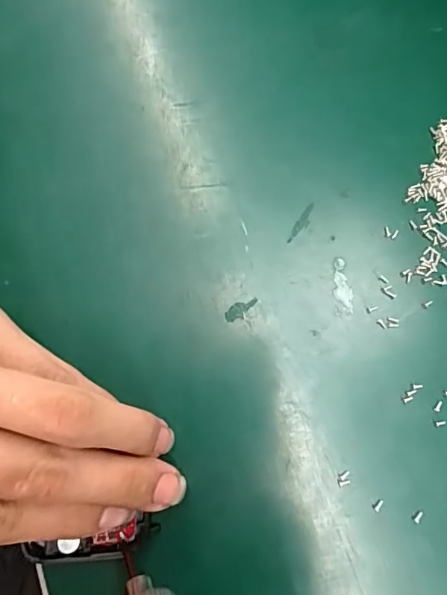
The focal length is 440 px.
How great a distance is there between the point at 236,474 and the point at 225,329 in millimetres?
55

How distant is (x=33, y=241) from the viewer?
193mm

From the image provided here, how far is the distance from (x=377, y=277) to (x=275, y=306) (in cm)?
4.5

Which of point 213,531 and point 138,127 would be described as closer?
point 213,531

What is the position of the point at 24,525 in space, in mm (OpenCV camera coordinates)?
(-60, 68, 144)

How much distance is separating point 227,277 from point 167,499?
0.084 m

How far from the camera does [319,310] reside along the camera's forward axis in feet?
0.600

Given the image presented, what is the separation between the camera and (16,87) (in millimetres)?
201

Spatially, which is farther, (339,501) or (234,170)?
(234,170)

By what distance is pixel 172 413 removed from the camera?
0.178 metres

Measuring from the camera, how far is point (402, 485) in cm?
17.2

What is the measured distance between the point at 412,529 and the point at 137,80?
218mm

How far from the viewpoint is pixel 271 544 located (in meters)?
0.172

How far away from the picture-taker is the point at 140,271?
0.189 metres

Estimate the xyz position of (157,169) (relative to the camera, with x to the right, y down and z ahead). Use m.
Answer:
(-0.029, -0.058, 0.194)

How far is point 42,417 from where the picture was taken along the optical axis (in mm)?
129

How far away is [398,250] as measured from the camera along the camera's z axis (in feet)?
0.604

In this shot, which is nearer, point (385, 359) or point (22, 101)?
point (385, 359)

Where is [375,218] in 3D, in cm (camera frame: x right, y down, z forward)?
(6.7, -3.5, 18.7)

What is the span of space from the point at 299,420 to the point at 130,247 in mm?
100

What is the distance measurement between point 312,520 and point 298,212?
12.2 cm
